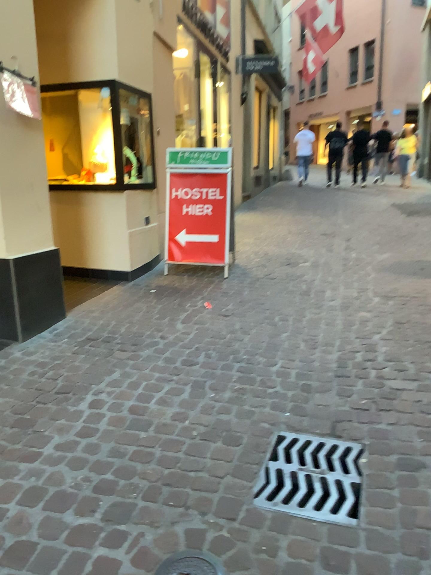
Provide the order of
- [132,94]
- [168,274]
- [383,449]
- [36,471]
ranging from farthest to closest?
1. [168,274]
2. [132,94]
3. [383,449]
4. [36,471]

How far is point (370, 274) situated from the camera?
13.8 ft

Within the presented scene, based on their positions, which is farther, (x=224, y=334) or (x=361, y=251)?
(x=361, y=251)

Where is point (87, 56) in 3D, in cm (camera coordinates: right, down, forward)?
(-108, -191, 405)

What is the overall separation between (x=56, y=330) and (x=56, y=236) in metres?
1.51

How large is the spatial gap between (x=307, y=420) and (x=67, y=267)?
118 inches

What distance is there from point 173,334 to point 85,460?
1.29 m

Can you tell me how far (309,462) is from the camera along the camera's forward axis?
186 cm

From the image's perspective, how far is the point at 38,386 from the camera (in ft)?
7.96

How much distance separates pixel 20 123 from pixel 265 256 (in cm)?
277

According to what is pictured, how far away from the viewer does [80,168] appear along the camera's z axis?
176 inches

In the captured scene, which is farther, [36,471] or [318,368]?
[318,368]

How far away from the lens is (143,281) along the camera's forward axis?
4.27 meters

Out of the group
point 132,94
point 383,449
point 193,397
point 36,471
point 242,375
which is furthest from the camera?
point 132,94

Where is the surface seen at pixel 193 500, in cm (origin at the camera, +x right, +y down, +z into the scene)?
(-7, 76, 164)

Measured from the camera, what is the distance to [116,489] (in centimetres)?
170

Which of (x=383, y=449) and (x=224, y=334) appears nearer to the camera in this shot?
(x=383, y=449)

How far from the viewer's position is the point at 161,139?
4.65 m

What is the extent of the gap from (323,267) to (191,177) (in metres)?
1.51

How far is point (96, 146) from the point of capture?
14.2ft

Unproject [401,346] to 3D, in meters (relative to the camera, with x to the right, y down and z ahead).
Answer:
(1.10, 0.38, 2.80)

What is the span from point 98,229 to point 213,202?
1.09 metres

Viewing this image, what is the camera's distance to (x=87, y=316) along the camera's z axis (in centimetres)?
338
